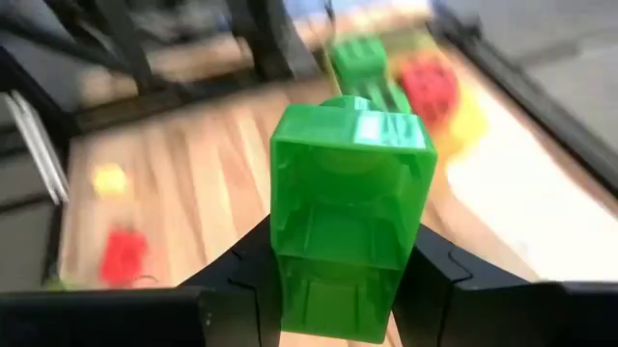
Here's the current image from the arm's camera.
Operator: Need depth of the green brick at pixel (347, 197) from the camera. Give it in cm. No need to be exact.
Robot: 7 cm
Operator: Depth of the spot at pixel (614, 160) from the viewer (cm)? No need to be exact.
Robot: 44 cm
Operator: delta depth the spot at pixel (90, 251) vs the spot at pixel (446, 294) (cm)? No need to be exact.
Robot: 36 cm
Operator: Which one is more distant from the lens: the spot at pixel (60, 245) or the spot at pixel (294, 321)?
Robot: the spot at pixel (60, 245)
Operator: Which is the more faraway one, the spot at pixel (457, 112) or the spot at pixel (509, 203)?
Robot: the spot at pixel (457, 112)
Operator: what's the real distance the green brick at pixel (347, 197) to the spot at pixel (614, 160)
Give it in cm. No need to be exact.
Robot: 56 cm
